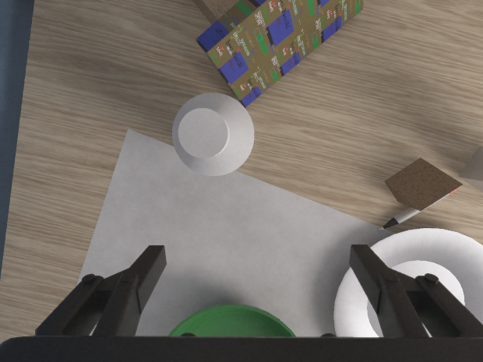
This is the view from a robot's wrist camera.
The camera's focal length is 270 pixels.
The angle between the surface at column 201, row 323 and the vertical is 55 degrees.
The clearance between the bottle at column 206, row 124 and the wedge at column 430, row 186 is 15 cm.
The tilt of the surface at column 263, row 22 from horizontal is 62 degrees.
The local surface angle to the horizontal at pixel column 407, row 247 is 17 degrees.
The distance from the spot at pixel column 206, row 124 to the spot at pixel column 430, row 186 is 23 cm.
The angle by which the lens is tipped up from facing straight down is 9 degrees.
